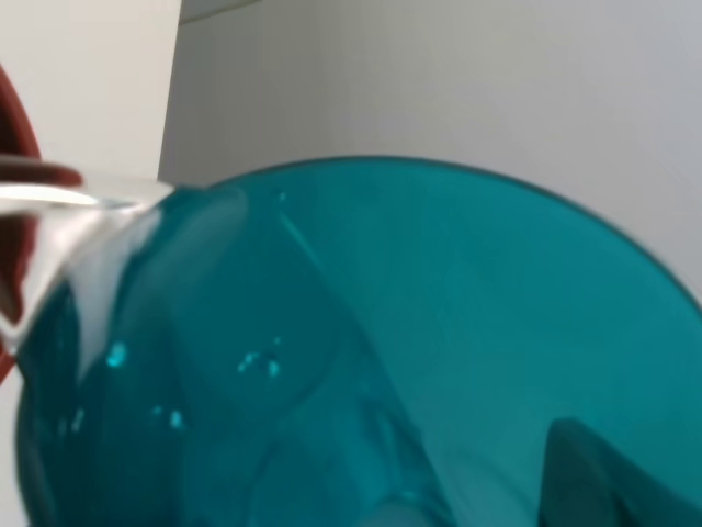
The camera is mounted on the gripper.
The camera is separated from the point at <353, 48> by 421 mm.
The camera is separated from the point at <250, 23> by 442 mm.
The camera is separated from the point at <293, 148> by 430 mm.
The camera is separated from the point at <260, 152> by 439 mm.
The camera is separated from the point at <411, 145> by 413 mm.
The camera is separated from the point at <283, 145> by 432 mm.
